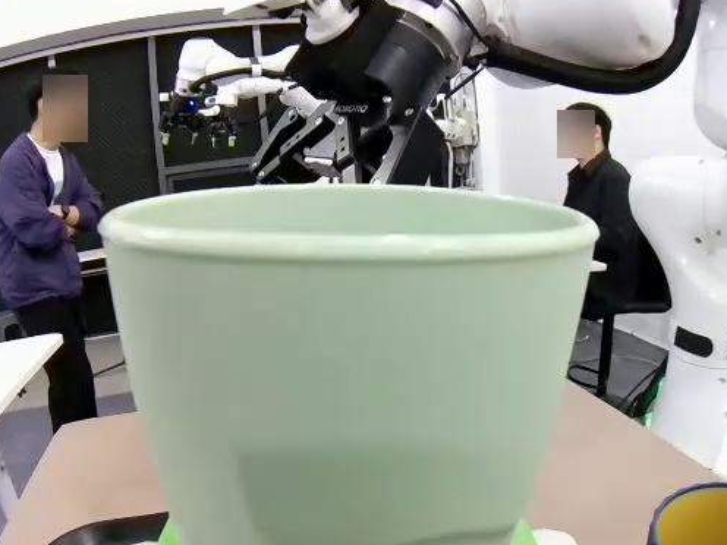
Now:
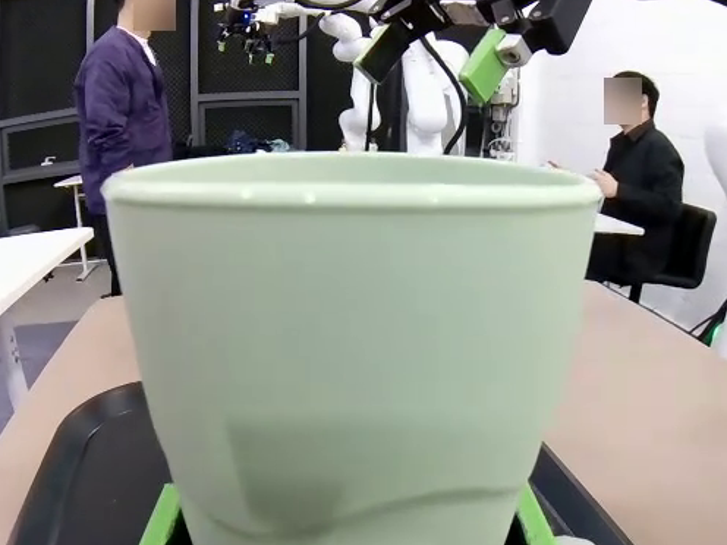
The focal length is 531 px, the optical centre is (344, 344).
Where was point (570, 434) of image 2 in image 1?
out of view
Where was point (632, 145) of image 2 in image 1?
[588, 179]
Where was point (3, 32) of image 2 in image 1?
out of view
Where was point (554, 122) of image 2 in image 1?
[516, 158]
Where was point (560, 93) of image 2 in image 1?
[519, 129]
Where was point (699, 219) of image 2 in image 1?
hidden
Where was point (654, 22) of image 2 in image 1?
hidden
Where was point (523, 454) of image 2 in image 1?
on the gripper
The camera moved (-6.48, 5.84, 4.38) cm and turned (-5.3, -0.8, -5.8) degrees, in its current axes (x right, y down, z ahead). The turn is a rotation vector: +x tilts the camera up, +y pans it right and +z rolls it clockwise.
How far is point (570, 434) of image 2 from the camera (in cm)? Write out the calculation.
Match in image 1: out of view, so can't triangulate
Depth by eye ≈ 30.6 cm
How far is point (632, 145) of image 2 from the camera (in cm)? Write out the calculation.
Match in image 1: (588, 179)
Lens distortion: too large to triangulate
Depth by eye ≈ 189.6 cm
